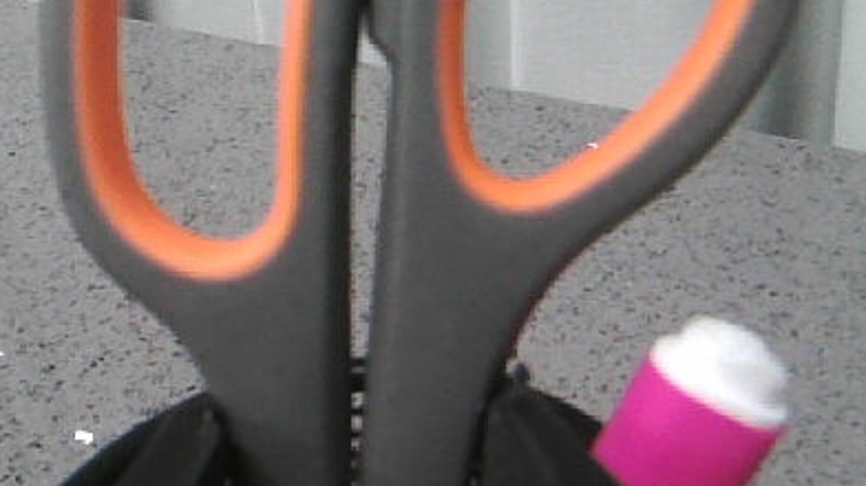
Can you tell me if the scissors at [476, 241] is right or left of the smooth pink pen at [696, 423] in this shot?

Left.

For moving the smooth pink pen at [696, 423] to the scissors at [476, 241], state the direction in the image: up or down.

Up.

